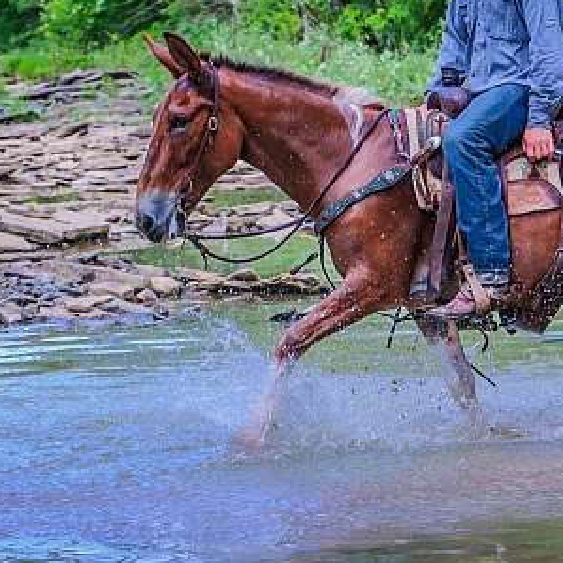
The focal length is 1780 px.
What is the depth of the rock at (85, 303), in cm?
1288.3
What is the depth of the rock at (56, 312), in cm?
1264.8
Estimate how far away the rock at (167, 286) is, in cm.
1360.2
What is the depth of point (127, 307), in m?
12.867
